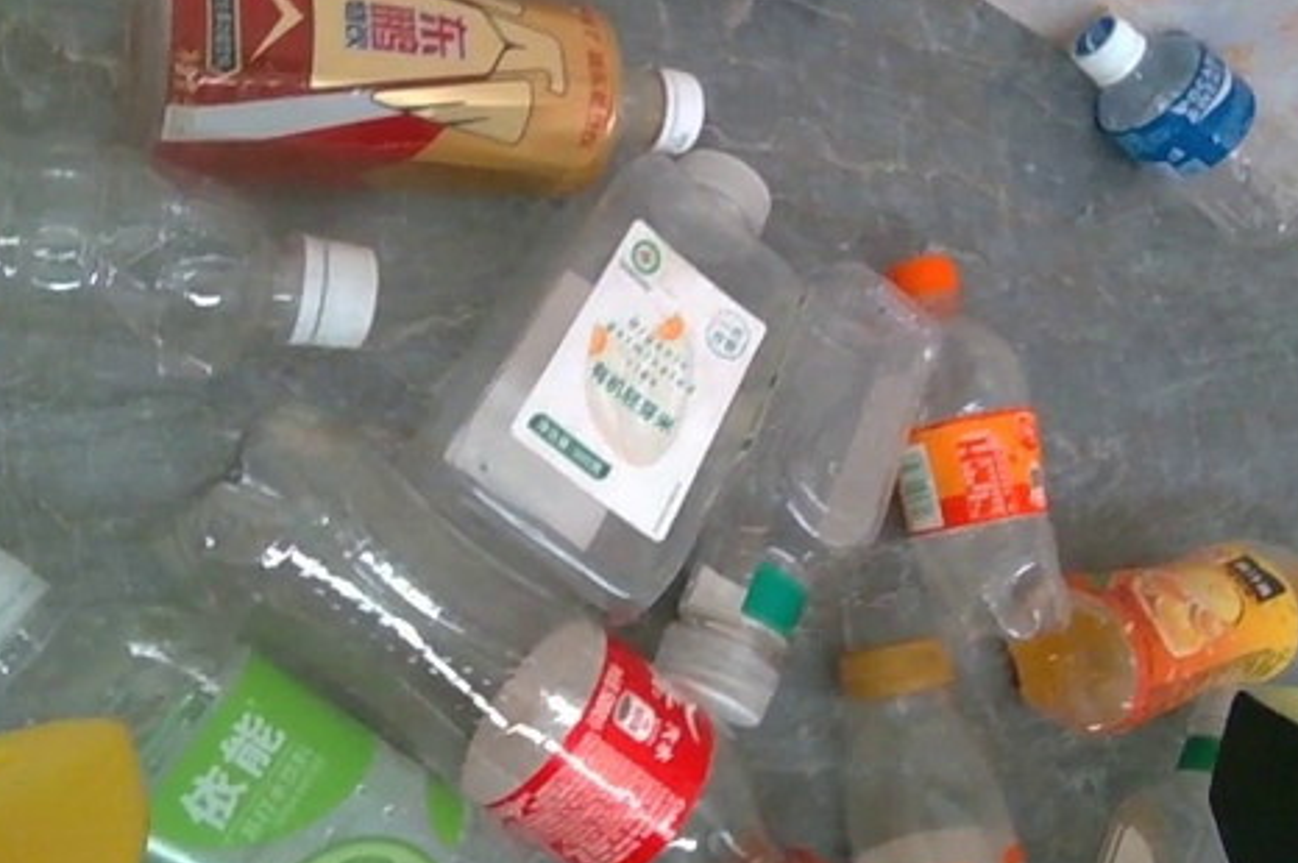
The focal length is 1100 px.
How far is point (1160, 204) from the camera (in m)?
0.609
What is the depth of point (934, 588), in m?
0.460
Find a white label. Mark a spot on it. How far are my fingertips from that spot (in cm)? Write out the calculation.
Where the fingertips would meet: pixel (674, 747), depth ≈ 9.4 cm
White label: pixel (628, 407), depth ≈ 34.0 cm
Forward = object depth - fingertip depth = 34.0 - 9.4 = 24.6 cm
Right of the fingertips ≈ -1.1 cm
Down from the fingertips ≈ -1.4 cm
Distance = √(forward² + right² + down²) = √(24.6² + (-1.1)² + (-1.4)²) = 24.7 cm
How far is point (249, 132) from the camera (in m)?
0.293
